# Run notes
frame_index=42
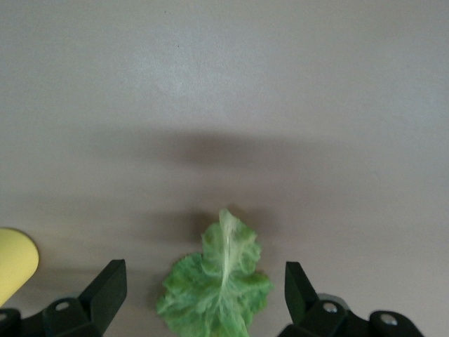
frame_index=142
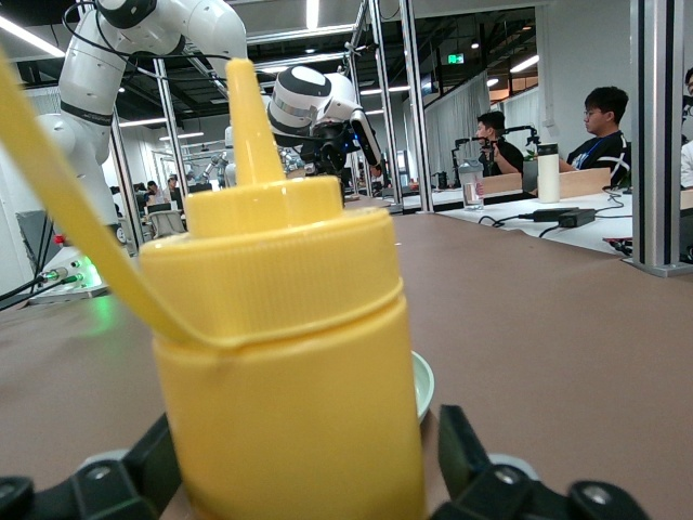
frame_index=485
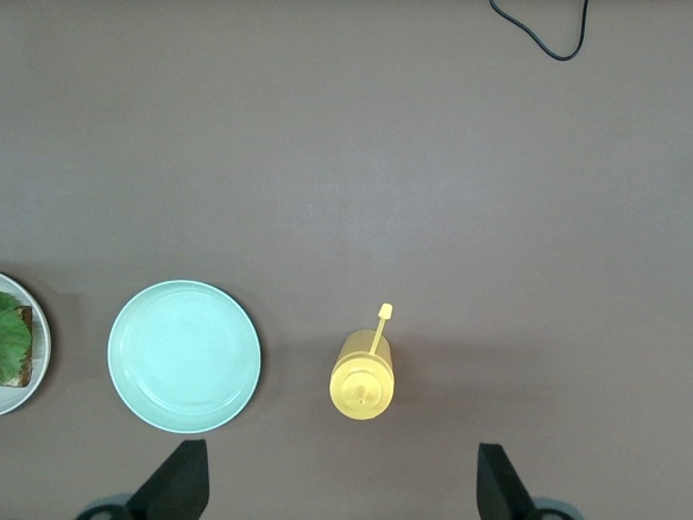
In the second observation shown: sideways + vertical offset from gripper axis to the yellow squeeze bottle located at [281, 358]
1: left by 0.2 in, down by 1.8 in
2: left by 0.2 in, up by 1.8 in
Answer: 2: left by 0.2 in, up by 1.8 in
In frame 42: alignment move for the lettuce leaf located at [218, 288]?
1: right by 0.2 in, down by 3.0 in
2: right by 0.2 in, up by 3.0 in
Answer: 1: right by 0.2 in, down by 3.0 in
